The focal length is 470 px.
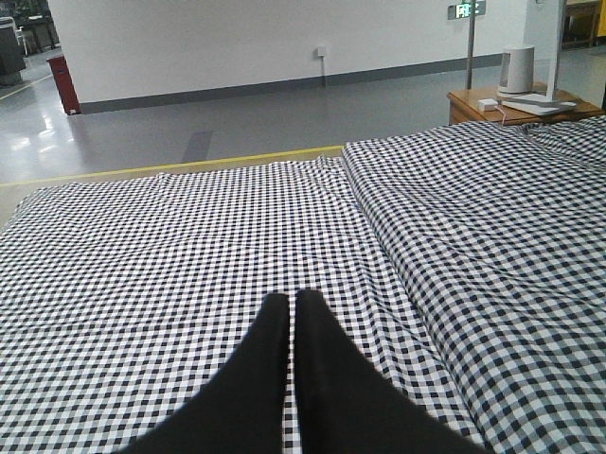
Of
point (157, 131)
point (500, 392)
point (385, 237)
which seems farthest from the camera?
point (157, 131)

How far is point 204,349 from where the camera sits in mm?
758

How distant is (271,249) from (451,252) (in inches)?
15.03

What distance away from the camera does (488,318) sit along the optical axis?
0.644m

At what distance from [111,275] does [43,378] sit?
284 millimetres

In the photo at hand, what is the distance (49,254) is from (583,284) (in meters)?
1.072

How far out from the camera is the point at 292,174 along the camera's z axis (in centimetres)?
139.0

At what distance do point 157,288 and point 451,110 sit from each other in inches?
61.53

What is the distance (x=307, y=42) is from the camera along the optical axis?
14.133ft

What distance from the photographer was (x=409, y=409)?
0.081 meters

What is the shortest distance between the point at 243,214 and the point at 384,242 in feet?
1.296

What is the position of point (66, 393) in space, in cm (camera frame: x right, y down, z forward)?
(-33.3, 27.7, 70.1)

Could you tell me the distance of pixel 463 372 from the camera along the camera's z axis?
613 mm

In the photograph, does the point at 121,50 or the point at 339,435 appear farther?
the point at 121,50

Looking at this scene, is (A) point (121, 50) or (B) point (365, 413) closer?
(B) point (365, 413)

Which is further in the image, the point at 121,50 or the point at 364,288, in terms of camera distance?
the point at 121,50

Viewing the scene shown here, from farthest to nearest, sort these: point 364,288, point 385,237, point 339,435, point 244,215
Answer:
point 244,215 → point 385,237 → point 364,288 → point 339,435

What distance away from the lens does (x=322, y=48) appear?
14.206ft

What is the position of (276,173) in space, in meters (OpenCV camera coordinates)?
(-0.045, -0.101, 1.411)

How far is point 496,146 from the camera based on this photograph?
3.874ft

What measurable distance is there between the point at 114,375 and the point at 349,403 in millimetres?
742

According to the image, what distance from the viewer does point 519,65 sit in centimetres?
178.9

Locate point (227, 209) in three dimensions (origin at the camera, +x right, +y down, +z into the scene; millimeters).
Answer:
(-168, 7, 1221)
